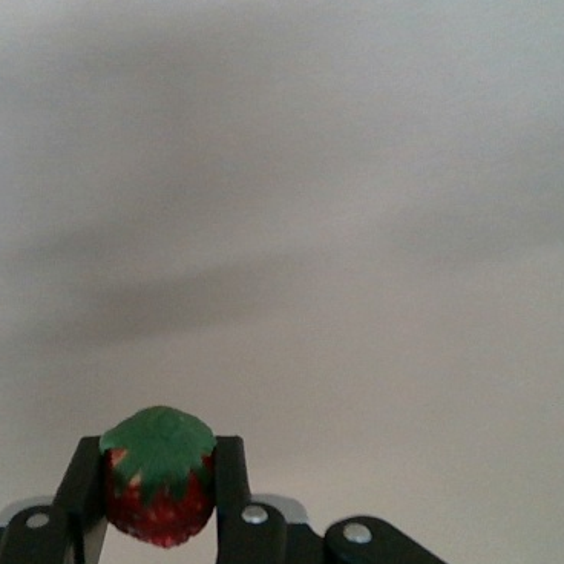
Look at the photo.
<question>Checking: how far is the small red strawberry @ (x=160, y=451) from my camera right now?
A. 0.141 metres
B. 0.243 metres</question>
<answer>A</answer>
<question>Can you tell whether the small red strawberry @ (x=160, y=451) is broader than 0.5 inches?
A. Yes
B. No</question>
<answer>A</answer>
